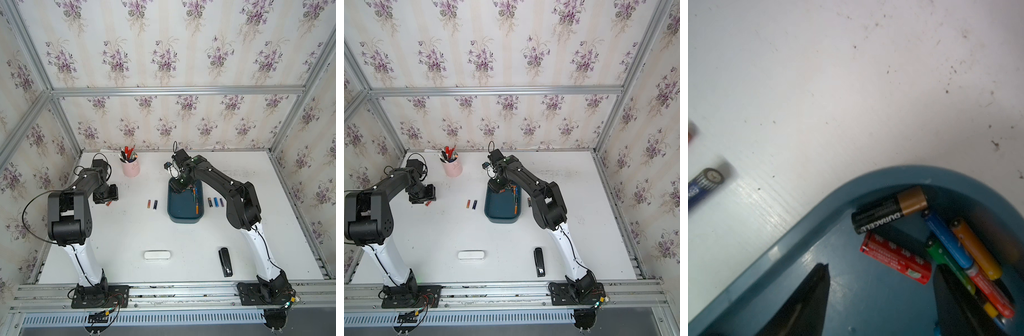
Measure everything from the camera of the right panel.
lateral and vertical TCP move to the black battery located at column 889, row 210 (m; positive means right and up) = [0.007, 0.013]
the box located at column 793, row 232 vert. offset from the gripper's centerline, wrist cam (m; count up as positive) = 0.040
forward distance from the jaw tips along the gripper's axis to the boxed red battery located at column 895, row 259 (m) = 0.021
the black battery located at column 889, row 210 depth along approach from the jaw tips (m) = 0.032
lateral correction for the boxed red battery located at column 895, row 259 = right
